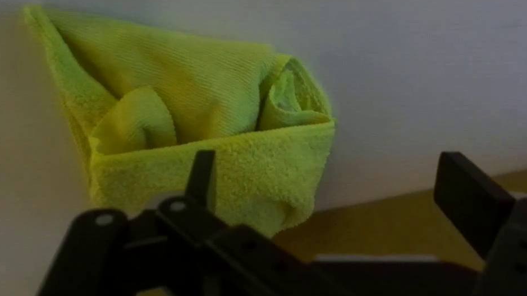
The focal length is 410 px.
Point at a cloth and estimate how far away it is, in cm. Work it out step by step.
Pixel: (181, 72)
Opposite edges: (62, 104), (329, 151)
Apparent size = √((329 − 62)² + (151 − 104)²) = 271 px
Real size ≈ 16.2 cm
Depth = focal length × real size ÷ apparent size = 410 × 16.2 ÷ 271 = 24.5 cm
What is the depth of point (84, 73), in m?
0.244
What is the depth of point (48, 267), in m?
0.398
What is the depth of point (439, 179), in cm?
15.9
